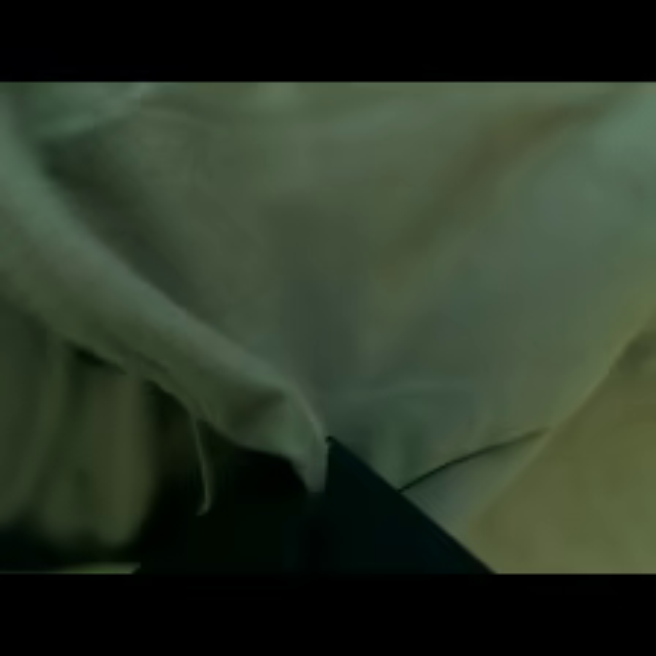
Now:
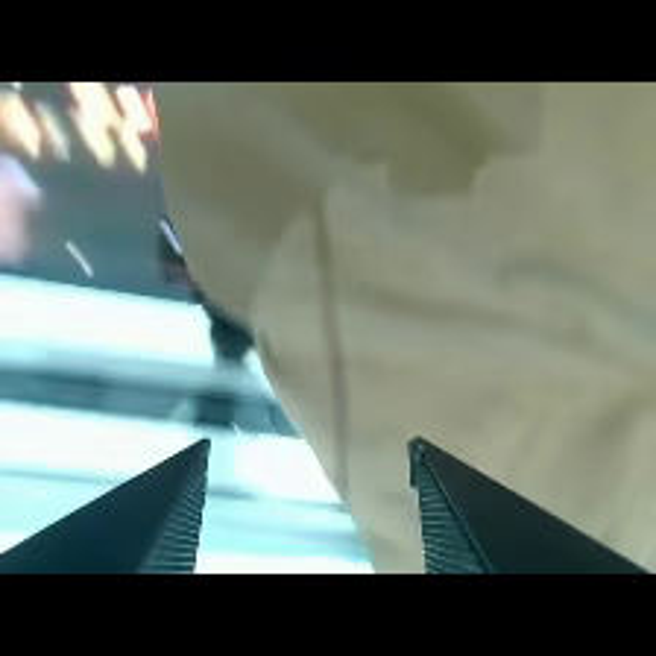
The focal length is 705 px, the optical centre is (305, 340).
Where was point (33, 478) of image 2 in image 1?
out of view
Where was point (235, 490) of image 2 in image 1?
out of view
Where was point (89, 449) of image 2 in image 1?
out of view
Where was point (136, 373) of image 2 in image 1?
out of view
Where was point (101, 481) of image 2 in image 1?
out of view
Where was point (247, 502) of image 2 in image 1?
out of view
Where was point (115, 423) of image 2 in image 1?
out of view
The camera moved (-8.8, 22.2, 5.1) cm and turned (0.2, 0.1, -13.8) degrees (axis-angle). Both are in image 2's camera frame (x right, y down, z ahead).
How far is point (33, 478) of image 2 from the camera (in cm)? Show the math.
Match in image 1: out of view, so can't triangulate
Depth by eye ≈ 26.6 cm
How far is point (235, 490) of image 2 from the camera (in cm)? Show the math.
Match in image 1: out of view, so can't triangulate
Depth by eye ≈ 27.2 cm
